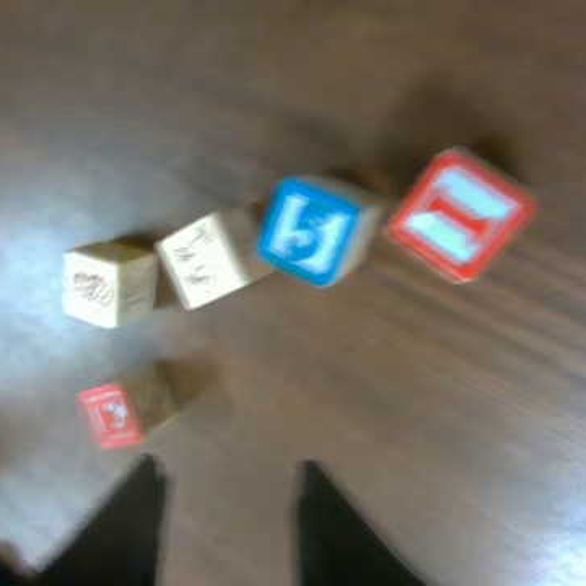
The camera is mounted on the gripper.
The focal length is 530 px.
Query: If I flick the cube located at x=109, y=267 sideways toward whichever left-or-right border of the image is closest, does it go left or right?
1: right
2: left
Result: 2
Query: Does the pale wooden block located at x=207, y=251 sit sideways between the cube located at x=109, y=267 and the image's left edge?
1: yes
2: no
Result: 2
